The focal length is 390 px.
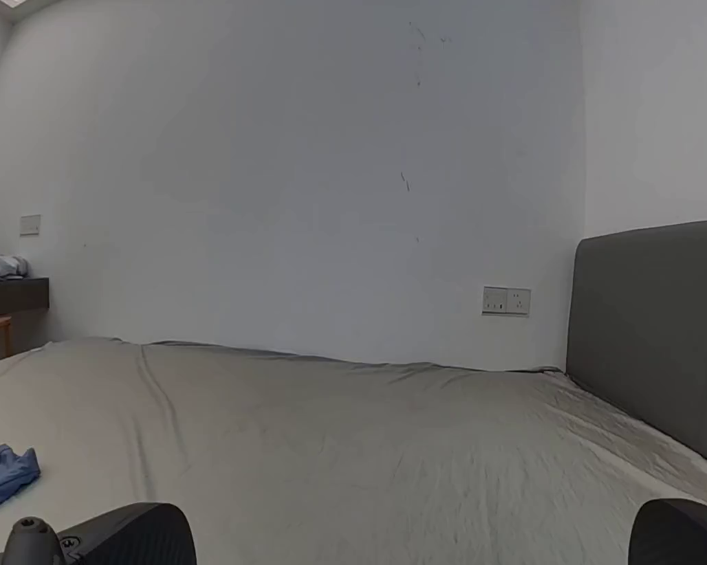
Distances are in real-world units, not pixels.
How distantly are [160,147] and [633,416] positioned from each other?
186.6 cm

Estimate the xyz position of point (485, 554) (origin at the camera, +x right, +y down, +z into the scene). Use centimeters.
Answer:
(15.1, 33.3, 38.0)

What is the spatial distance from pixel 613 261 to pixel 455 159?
65.4 cm

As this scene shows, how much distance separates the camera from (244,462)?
61.0 cm

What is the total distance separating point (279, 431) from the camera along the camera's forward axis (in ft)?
2.450

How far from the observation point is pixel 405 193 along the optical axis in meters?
1.345

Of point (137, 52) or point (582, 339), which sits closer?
point (582, 339)

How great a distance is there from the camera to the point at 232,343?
1.425m

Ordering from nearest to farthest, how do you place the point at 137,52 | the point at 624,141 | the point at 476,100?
the point at 624,141, the point at 476,100, the point at 137,52

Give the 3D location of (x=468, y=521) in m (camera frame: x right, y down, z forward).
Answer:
(0.149, 0.329, 0.452)

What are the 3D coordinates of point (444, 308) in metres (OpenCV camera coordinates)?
(0.319, 0.092, 1.342)

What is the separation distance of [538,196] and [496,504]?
1.135 m

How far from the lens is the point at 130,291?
4.808ft

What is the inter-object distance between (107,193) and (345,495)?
5.162ft

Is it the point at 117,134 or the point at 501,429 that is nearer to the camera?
the point at 501,429

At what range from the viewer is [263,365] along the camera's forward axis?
1.236 metres

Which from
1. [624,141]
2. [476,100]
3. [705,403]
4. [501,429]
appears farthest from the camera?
[476,100]

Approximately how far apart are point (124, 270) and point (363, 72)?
47.96 inches

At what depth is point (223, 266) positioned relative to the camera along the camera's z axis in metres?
1.420

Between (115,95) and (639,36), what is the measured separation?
204.5 cm

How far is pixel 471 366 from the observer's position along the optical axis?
1.337 metres

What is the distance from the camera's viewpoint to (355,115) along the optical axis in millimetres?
1356
